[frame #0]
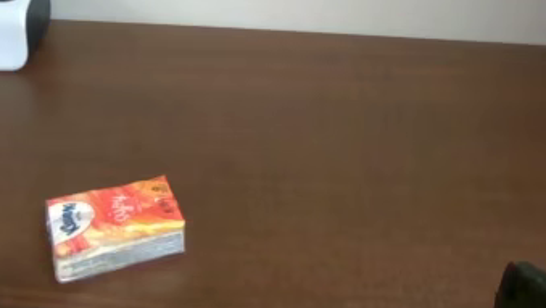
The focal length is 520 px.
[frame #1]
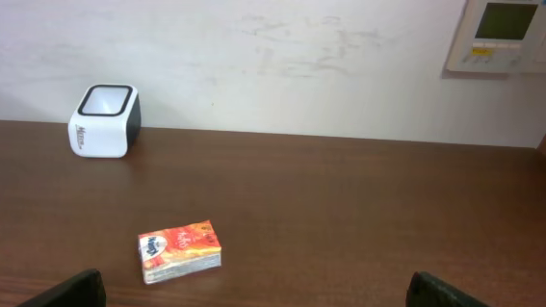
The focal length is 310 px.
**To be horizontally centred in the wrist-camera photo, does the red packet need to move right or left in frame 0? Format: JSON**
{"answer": "right"}

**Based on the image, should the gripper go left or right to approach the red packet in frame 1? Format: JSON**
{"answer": "left"}

